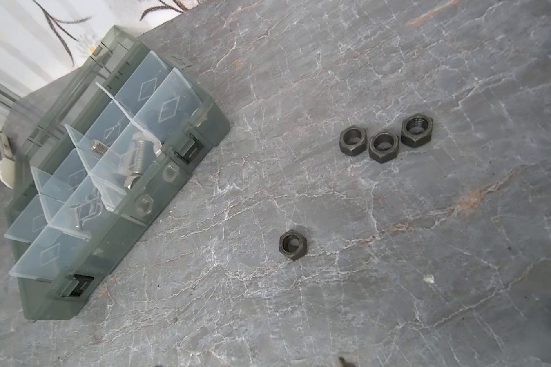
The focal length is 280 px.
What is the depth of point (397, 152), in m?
0.217
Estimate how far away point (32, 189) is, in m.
0.401
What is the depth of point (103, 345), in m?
0.300
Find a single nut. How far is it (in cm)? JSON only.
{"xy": [292, 243], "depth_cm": 23.6}
